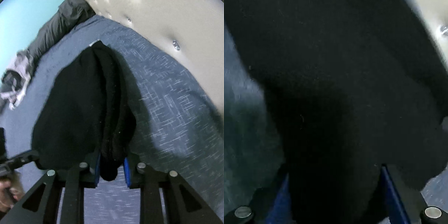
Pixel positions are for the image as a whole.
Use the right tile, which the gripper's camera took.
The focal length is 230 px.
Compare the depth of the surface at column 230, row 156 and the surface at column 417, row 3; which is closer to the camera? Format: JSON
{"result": "surface at column 230, row 156"}

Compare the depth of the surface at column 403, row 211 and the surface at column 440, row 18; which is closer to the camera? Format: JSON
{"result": "surface at column 403, row 211"}

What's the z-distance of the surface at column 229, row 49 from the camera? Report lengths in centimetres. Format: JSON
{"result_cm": 14.5}

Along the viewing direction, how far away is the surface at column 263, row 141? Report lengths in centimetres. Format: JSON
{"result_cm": 14.1}

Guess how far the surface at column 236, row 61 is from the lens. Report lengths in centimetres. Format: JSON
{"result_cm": 14.6}

